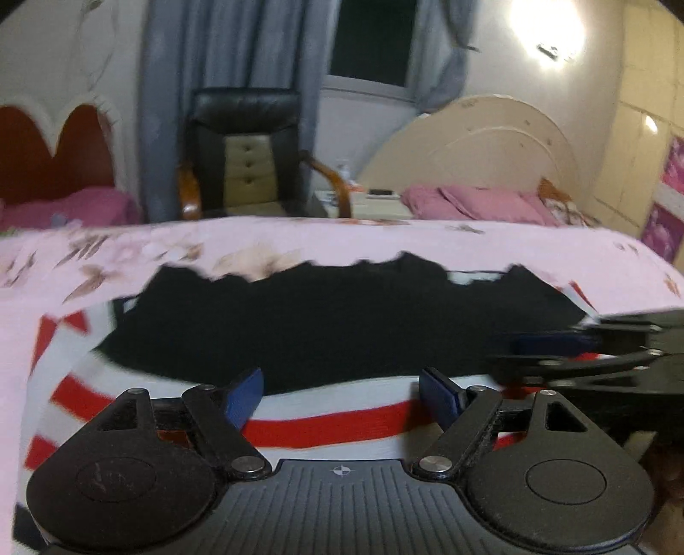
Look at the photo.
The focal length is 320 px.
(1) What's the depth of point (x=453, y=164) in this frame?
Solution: Maybe 153 cm.
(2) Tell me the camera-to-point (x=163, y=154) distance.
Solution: That's 103 cm.
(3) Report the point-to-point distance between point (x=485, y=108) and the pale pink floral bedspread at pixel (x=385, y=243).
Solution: roughly 159 cm
